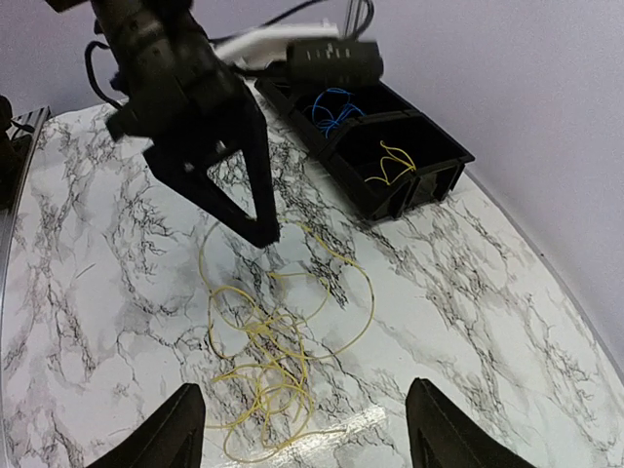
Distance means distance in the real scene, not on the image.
**How much distance lies between point 434,225 and point 303,264, point to point?**
Approximately 7.6 inches

**How long would a straight line from point 88,372 to point 361,389 be?**
Approximately 10.3 inches

**Could you estimate how far point 88,372 is from the camera?**
Approximately 10.1 inches

**How far off is point 361,389 from whoever took this picture?**
Approximately 11.3 inches

**What is the depth value of point 303,264?**
Approximately 14.6 inches

